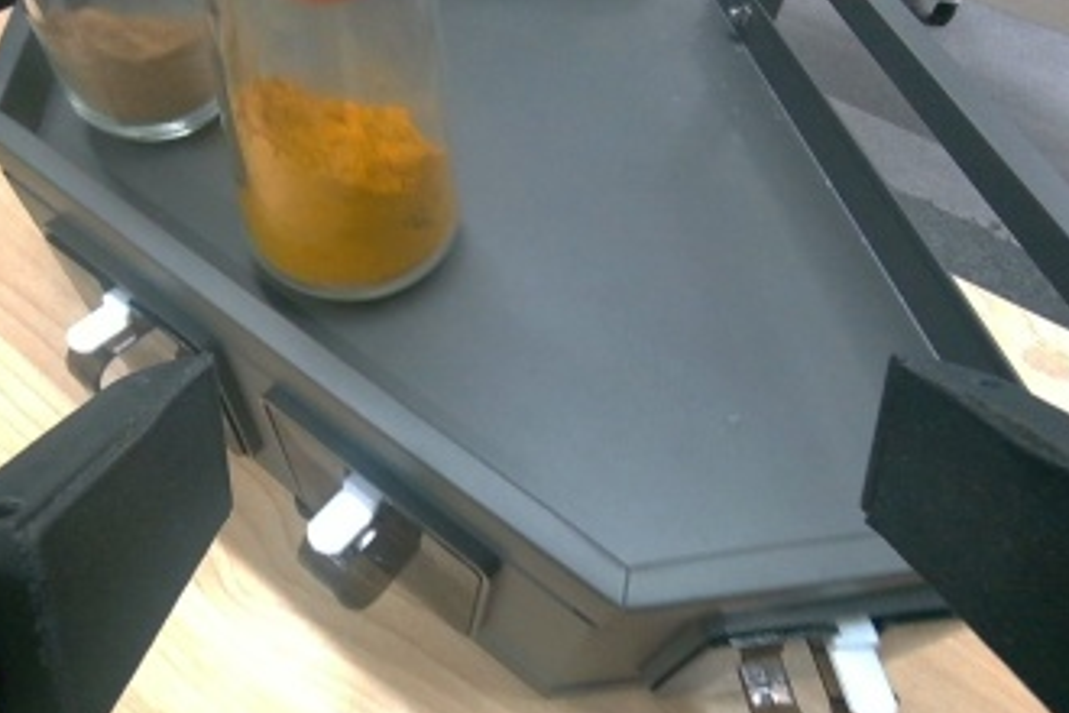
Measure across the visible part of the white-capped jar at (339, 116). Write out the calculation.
Real size ≈ 5.1 cm
Endpoints: (227, 126), (443, 108)
Apparent size = √((443 - 227)² + (126 - 108)²) = 217 px
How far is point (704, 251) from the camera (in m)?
0.218
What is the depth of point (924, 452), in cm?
8.3
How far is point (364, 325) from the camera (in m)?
0.196
